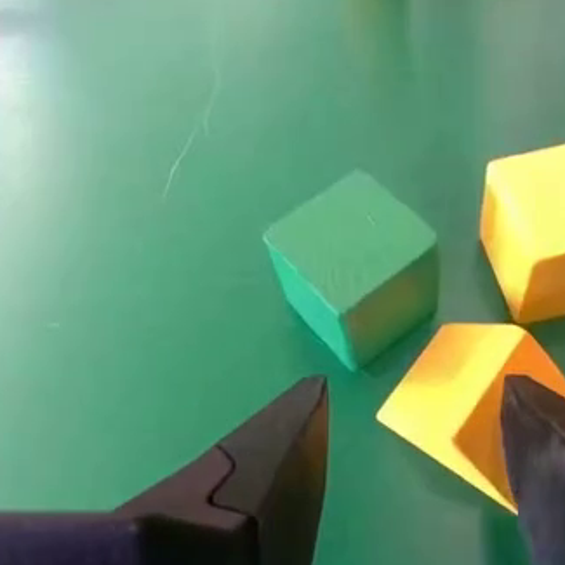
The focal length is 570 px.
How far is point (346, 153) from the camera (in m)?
0.182
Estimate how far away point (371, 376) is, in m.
0.142
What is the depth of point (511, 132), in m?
0.180
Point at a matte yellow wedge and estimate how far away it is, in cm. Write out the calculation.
Position in the image: (470, 405)
Edge pixels: (443, 466), (532, 337)
Span in the image = √((532 - 443)² + (466 - 337)²) = 157 px
Real span ≈ 3.4 cm
Distance from the camera = focal length · real span / span in the image = 570 · 3.4 / 157 = 12.3 cm
